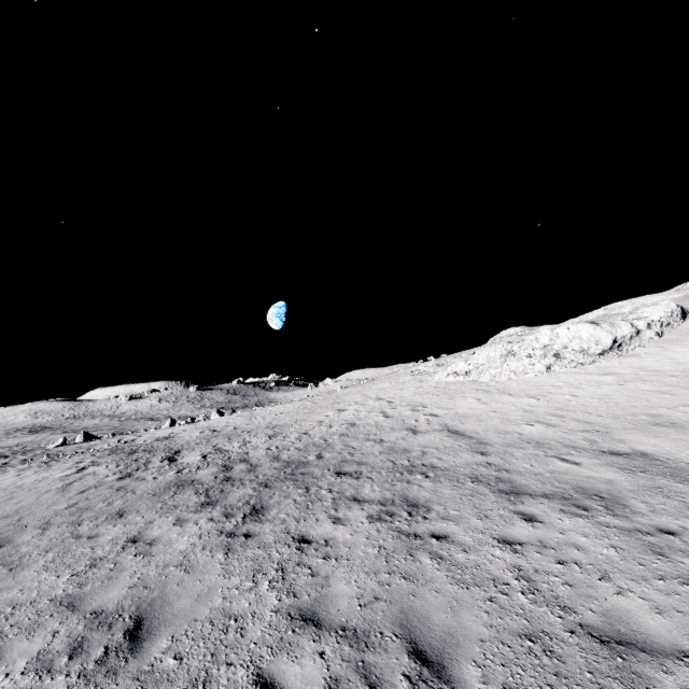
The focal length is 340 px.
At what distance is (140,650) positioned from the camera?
4.72 m

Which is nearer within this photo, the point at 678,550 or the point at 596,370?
the point at 678,550

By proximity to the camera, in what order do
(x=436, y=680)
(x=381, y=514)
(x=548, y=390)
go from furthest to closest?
(x=548, y=390) → (x=381, y=514) → (x=436, y=680)

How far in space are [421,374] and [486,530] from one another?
24.1m

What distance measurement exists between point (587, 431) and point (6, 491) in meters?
22.8

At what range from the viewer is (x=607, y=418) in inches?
505

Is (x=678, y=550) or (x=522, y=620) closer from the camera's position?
(x=522, y=620)

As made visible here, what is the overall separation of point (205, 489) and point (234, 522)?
345cm

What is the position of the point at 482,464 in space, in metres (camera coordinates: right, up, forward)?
(4.23, -3.67, 10.52)

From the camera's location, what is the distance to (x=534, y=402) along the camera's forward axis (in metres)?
16.5

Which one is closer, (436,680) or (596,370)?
(436,680)

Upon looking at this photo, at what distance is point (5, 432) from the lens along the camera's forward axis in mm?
76312

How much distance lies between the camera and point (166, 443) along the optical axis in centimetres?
2386

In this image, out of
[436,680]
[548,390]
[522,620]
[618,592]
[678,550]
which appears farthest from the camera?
[548,390]

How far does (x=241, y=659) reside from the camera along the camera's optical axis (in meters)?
4.48

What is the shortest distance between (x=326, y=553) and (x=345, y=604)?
1.46 m

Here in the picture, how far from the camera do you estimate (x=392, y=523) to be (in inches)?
303

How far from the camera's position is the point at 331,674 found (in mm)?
4148

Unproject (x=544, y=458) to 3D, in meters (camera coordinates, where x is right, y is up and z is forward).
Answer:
(6.01, -3.42, 10.36)

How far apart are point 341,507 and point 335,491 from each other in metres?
1.15

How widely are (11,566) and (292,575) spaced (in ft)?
20.8

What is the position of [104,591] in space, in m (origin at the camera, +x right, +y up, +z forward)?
(-4.24, -4.38, 6.10)

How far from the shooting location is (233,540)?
24.8 feet
